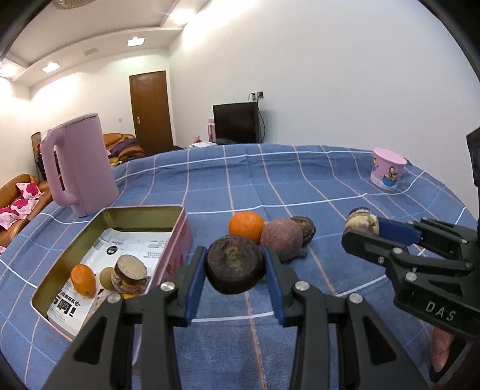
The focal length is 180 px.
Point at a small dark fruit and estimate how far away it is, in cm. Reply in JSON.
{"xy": [235, 263], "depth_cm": 10.5}
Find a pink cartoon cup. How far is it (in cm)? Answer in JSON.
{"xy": [387, 169], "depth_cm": 32.6}
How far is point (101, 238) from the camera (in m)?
0.23
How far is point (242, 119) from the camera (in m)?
1.67
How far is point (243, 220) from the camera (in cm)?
22.0
